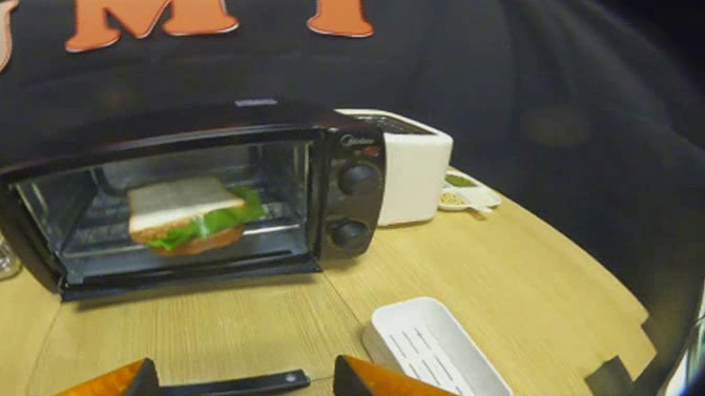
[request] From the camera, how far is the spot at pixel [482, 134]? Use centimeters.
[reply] 103.3cm
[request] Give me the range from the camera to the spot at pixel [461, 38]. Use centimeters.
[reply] 84.2cm
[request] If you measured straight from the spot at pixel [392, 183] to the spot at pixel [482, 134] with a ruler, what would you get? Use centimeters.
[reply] 72.9cm
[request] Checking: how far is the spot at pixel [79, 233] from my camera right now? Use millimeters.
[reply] 313mm
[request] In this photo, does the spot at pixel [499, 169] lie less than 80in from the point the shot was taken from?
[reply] yes
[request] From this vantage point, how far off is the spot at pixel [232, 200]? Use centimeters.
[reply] 32.4cm
